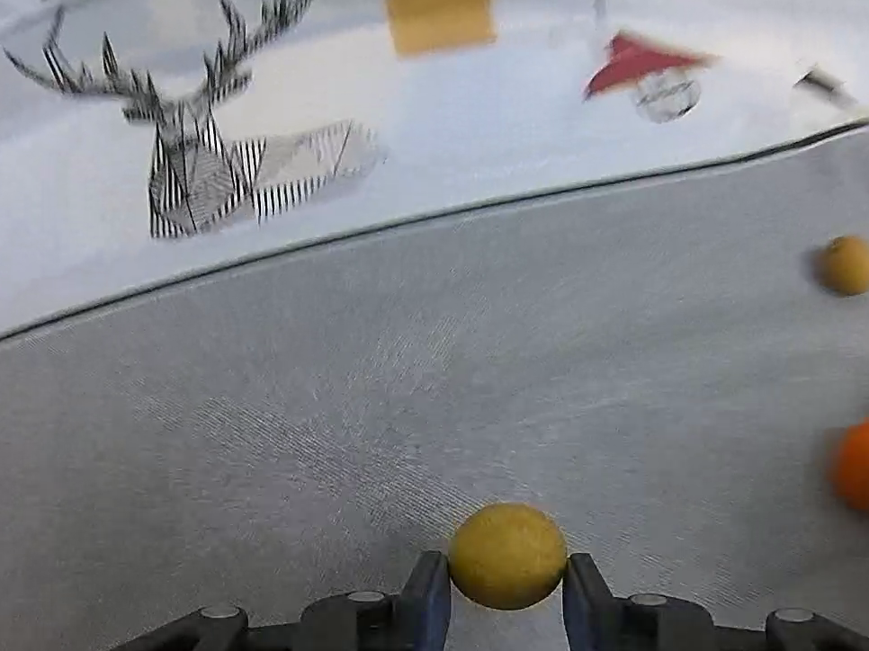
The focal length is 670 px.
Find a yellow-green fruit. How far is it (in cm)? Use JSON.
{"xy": [506, 554], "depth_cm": 14.1}
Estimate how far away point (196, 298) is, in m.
0.263
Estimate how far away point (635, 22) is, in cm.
34.6
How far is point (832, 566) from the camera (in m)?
0.220
